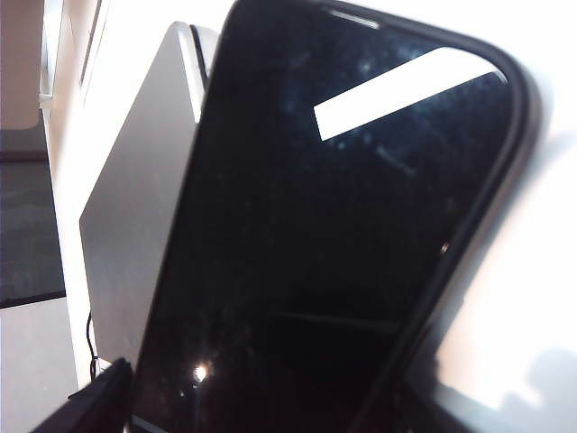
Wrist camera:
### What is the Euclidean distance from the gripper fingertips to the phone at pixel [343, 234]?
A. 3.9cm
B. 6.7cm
A

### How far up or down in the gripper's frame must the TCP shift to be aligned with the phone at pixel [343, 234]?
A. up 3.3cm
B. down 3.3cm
A

